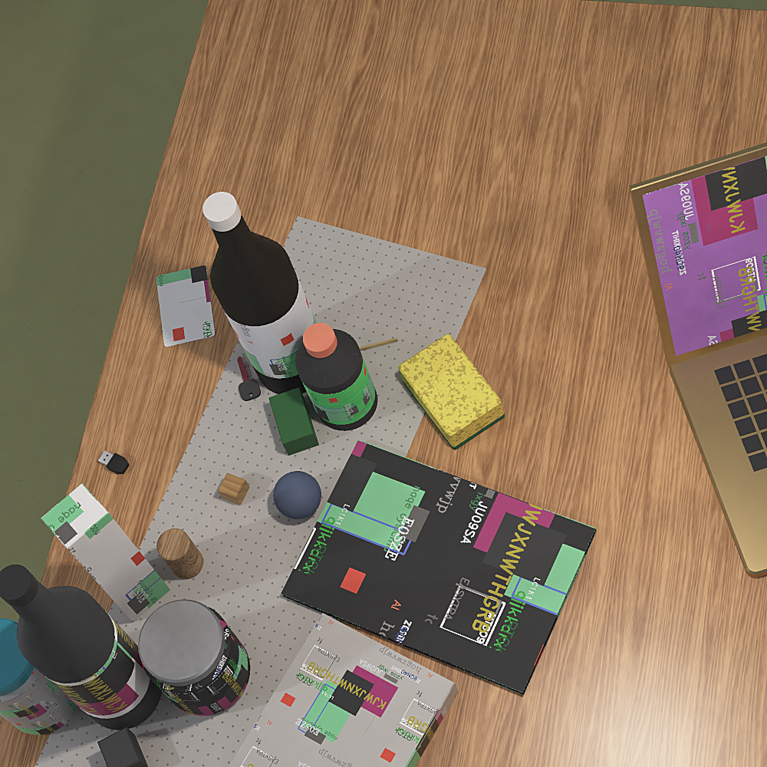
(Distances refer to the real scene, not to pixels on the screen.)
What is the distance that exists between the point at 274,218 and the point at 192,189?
0.336 feet

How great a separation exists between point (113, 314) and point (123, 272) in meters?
0.07

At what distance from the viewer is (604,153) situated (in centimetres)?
190.0

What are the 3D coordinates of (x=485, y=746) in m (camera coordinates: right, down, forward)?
(0.091, 0.326, 1.649)

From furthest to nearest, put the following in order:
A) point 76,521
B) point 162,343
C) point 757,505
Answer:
1. point 162,343
2. point 757,505
3. point 76,521

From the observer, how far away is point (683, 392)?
1.75 meters

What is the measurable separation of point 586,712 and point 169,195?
2.364 ft

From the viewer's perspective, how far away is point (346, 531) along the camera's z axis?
1752mm

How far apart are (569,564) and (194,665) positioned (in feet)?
1.17

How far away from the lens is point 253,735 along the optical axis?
1.66 m

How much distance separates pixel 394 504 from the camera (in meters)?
1.76

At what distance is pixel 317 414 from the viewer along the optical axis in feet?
5.94

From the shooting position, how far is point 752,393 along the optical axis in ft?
5.71

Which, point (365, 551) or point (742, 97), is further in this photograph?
point (742, 97)

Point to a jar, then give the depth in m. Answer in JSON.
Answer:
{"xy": [194, 657], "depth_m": 1.622}

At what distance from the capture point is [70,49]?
305.7cm

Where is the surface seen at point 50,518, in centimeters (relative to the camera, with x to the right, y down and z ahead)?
(-29.0, 11.8, 159.7)

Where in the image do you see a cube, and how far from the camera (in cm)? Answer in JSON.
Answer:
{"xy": [233, 488], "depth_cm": 177.9}

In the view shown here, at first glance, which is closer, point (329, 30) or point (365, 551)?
point (365, 551)
